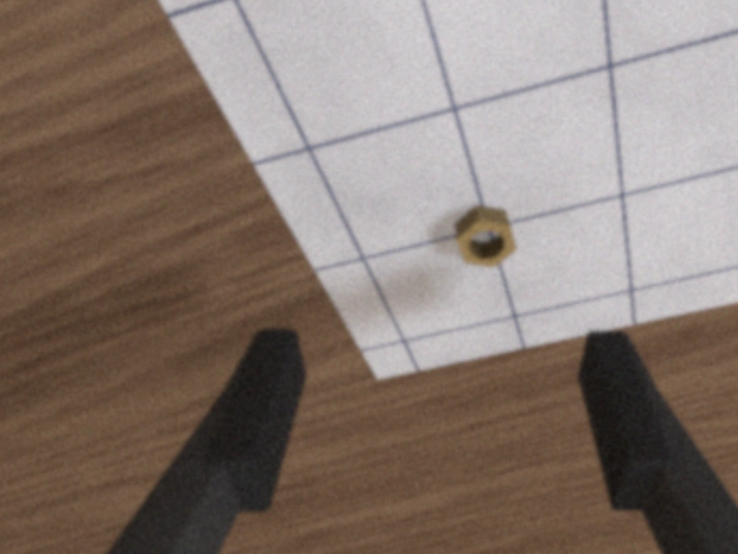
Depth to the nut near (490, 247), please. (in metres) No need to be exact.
I'd estimate 0.15 metres.
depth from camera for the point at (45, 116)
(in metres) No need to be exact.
The point at (45, 116) sits about 0.14 metres away.
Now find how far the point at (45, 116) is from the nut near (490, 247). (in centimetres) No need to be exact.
12 centimetres or so.
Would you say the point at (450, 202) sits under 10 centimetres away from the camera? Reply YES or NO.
NO
